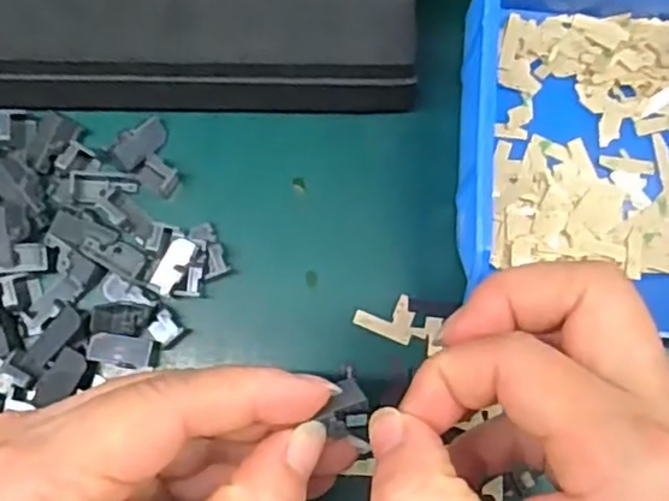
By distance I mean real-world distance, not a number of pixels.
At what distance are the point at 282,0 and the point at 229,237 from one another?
8.4cm

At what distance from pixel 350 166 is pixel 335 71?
0.041 metres

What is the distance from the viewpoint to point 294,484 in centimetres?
17.1

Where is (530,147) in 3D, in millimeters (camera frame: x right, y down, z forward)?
(74, -38, 270)

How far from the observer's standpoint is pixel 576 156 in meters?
0.269

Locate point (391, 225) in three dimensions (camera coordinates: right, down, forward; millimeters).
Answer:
(22, -9, 270)

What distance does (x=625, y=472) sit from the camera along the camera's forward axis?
146 millimetres

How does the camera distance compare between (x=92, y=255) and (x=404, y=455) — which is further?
(x=92, y=255)

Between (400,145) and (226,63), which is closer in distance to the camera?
(226,63)

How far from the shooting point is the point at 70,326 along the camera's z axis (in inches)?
9.72

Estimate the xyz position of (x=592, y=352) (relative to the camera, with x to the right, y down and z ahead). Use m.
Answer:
(0.063, 0.025, 0.171)

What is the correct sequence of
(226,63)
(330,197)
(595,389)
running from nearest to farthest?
(595,389) < (226,63) < (330,197)

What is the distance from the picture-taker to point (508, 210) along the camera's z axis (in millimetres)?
264

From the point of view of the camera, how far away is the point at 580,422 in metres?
0.153

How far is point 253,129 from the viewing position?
0.898 ft

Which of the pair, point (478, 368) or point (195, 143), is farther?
point (195, 143)

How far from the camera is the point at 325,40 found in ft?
0.802

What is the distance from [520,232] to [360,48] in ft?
0.283

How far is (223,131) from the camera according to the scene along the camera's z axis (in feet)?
0.897

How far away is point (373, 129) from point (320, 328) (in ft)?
0.260

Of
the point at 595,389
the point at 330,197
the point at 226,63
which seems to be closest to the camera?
the point at 595,389

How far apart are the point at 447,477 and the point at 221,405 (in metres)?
0.055

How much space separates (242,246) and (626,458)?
16.1cm
